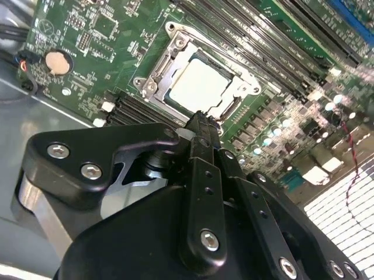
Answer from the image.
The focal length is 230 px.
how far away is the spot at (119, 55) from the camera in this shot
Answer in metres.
The spot at (119, 55) appears at a camera distance of 0.200 metres.
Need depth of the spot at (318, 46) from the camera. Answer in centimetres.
The camera is separated from the spot at (318, 46) by 18.0 centimetres.
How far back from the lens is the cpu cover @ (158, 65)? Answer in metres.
Along the camera's viewing axis, the cpu cover @ (158, 65) is 0.200 metres out.
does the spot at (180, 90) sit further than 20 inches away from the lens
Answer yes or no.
no
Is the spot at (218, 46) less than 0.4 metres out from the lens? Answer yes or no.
yes
